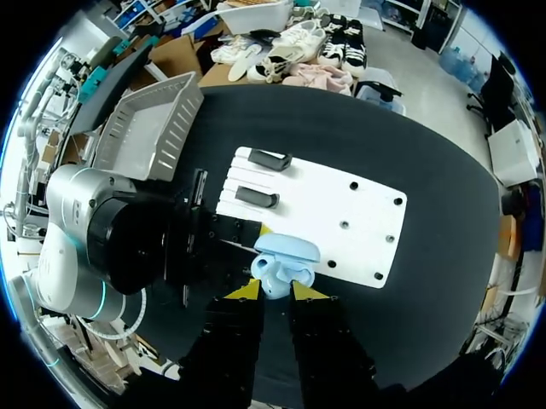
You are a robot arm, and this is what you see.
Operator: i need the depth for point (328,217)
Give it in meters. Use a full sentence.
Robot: The estimated depth of point (328,217) from the camera is 0.258 meters.
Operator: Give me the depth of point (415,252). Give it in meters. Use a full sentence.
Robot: Looking through the camera, point (415,252) is about 0.236 meters away.
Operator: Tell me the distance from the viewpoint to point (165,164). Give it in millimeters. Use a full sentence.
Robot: From where the picture was taken, point (165,164) is about 287 millimeters away.
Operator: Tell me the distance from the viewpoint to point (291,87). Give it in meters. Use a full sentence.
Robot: In camera coordinates, point (291,87) has a depth of 0.299 meters.
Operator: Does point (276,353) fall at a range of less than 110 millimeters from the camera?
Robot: No
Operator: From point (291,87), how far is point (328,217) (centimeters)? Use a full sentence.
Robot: Point (291,87) and point (328,217) are 27.1 centimeters apart.
